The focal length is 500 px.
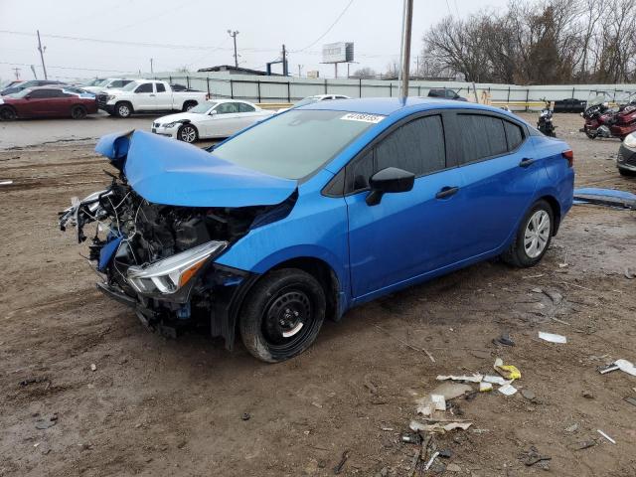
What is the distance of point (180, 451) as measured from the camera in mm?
2633

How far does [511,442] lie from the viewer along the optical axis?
268 cm

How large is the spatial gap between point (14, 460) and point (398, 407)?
2.10 m

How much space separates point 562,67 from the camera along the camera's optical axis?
61.8 m

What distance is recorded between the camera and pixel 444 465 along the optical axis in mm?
2514

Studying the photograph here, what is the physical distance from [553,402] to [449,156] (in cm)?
204

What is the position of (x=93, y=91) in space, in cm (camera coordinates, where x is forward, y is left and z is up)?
(2928, 1322, 865)

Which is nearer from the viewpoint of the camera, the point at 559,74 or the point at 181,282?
the point at 181,282

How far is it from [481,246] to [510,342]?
1023 mm

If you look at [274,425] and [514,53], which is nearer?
[274,425]

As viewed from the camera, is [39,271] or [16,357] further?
[39,271]

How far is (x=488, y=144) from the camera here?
14.8 ft

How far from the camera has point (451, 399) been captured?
120 inches

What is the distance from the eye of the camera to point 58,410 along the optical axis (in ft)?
9.70

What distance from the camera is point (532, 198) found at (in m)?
4.83

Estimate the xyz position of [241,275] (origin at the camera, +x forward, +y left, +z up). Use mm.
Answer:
(2984, 457, -224)

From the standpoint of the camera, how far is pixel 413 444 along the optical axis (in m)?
2.66

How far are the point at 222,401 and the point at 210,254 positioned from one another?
3.01 ft

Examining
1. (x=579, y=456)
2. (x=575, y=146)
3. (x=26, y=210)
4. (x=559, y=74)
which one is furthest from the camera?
(x=559, y=74)

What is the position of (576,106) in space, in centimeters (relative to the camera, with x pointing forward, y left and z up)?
(4028, -2101, 1068)

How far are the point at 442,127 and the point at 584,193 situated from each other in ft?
20.3

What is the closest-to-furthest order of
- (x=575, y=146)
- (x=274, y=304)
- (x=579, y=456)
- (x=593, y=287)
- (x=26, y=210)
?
(x=579, y=456) < (x=274, y=304) < (x=593, y=287) < (x=26, y=210) < (x=575, y=146)

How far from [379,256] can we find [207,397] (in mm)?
1516
